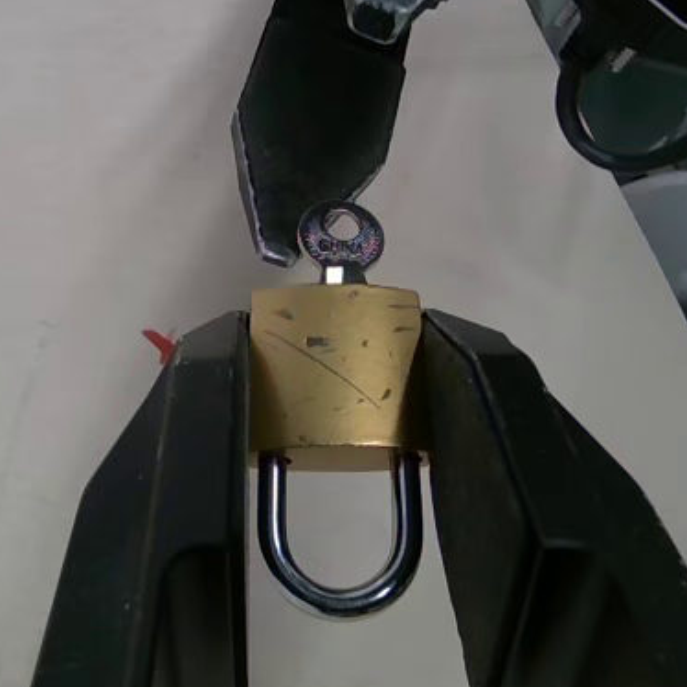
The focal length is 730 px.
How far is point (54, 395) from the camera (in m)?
0.204
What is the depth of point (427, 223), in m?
0.244
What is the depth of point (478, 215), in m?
0.247
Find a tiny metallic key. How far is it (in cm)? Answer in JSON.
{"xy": [333, 344], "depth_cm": 9.5}
